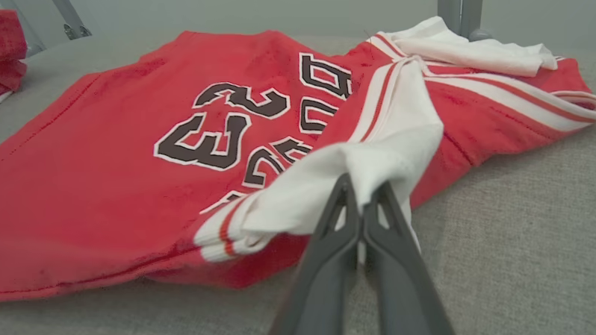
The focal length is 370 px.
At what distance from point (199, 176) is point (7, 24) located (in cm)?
30.2

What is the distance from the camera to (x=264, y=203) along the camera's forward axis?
0.439 ft

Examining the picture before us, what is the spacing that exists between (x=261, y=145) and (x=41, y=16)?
102.3 centimetres

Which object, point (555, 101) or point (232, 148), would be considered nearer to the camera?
point (555, 101)

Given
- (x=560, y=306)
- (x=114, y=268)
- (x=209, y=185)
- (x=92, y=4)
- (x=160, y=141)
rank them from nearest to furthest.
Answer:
(x=560, y=306)
(x=114, y=268)
(x=209, y=185)
(x=160, y=141)
(x=92, y=4)

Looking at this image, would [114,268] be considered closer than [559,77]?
Yes

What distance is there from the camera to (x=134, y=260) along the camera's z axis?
0.169 meters

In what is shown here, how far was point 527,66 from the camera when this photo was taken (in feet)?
0.714

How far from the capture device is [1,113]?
379 millimetres

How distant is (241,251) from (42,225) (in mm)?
147

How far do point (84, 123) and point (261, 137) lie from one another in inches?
6.18

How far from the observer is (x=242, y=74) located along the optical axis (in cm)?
30.1

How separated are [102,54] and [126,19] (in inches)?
20.55

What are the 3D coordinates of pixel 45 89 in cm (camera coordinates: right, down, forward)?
(-25.1, -7.9, 39.5)

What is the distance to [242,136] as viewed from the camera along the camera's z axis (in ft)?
0.780

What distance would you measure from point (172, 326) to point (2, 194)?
0.164m

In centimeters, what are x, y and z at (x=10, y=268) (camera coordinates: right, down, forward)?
(-14.5, 5.1, 20.4)

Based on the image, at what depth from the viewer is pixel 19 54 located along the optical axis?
1.283 feet

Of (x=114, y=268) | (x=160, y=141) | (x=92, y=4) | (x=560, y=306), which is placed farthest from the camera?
(x=92, y=4)

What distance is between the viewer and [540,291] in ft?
0.446

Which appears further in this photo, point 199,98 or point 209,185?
point 199,98

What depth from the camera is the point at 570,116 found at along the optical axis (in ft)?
0.582

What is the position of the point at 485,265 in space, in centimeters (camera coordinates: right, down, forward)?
(8.0, 4.2, 14.9)
